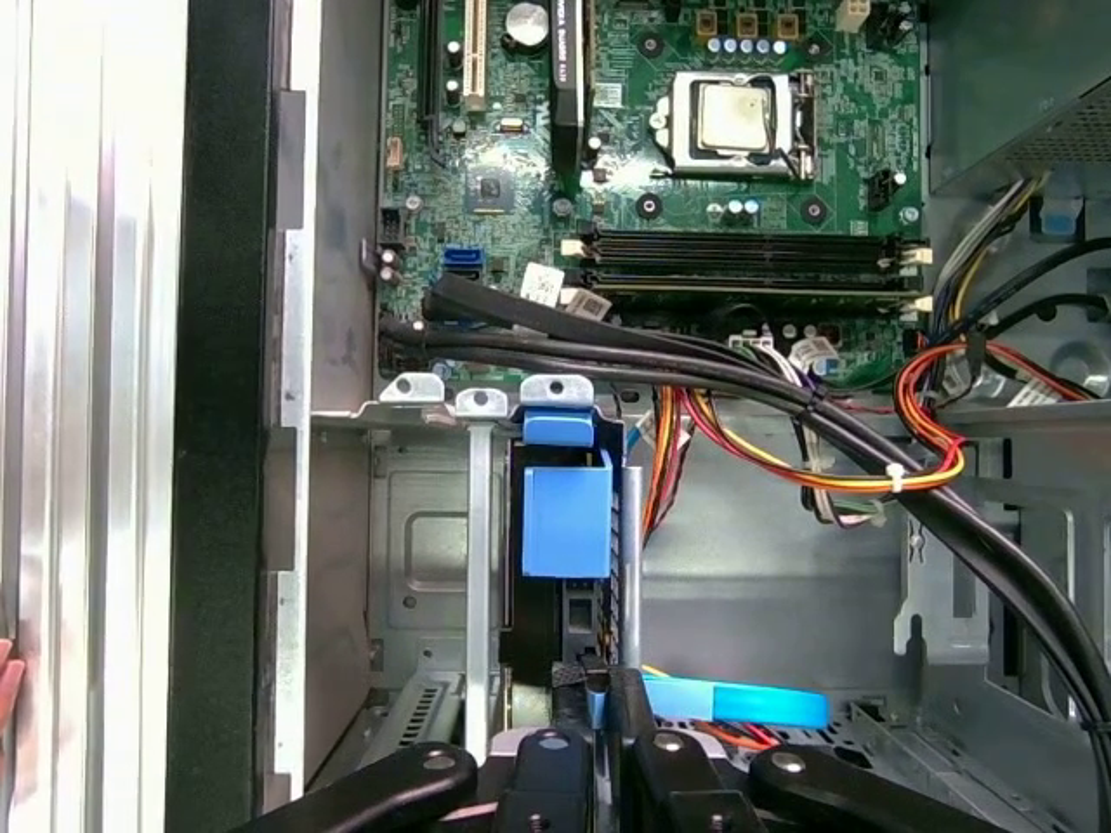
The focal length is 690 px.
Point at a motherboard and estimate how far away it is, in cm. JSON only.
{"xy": [677, 163], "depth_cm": 30.6}
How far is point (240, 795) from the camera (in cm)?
14.4
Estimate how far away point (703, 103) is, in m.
0.30
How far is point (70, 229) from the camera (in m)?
0.32
